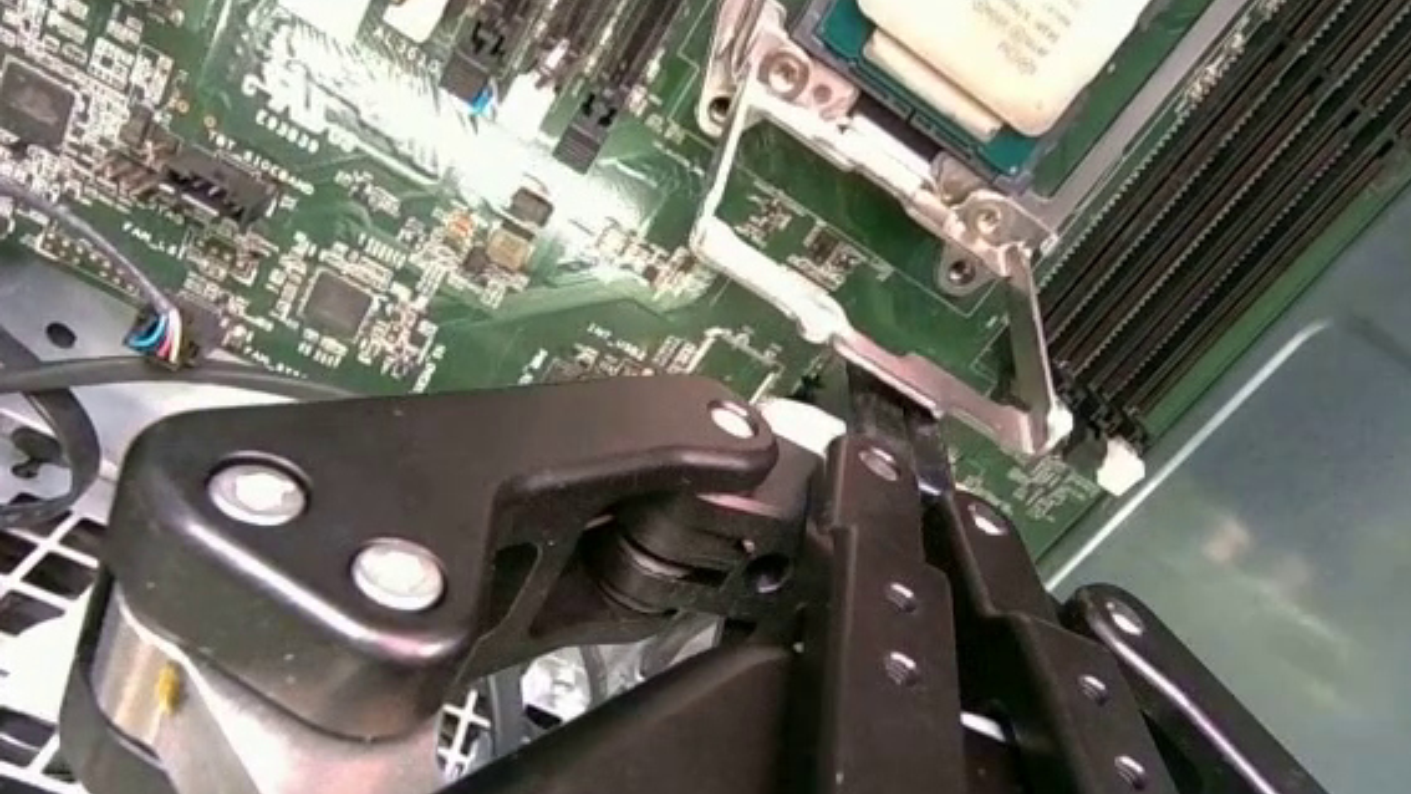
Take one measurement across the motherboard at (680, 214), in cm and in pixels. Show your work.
Actual span ≈ 24.8 cm
Edge pixels: (78, 214), (1367, 214)
Apparent span = 1367 - 78 = 1289 px
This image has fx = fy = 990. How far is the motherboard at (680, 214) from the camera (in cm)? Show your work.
Depth = focal length * actual span / apparent span = 990 * 24.8 / 1289 = 19.0 cm
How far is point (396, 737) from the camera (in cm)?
7.1
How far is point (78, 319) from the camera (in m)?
0.209
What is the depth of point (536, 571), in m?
0.098
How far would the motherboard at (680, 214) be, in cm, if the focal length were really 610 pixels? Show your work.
Depth = focal length * actual span / apparent span = 610 * 24.8 / 1289 = 11.7 cm
